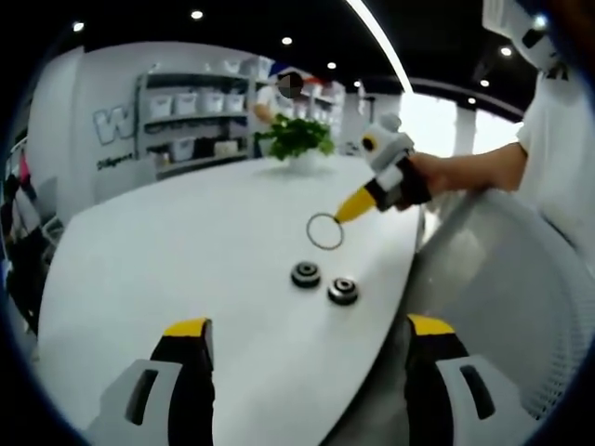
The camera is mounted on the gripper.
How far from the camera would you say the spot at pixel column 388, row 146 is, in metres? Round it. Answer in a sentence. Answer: Measured from the camera, the spot at pixel column 388, row 146 is 0.24 m away.
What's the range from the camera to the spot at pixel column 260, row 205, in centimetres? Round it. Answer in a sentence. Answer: The estimated depth of the spot at pixel column 260, row 205 from the camera is 55 cm.
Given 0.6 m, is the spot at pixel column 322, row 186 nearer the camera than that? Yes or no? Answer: no
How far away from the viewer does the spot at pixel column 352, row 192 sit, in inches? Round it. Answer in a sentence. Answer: From the lens, the spot at pixel column 352, row 192 is about 28 in away.
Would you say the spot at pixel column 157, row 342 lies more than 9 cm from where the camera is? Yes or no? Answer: yes
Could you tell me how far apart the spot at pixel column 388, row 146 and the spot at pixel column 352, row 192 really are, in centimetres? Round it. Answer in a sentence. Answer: The estimated distance from the spot at pixel column 352, row 192 to the spot at pixel column 388, row 146 is 46 cm.
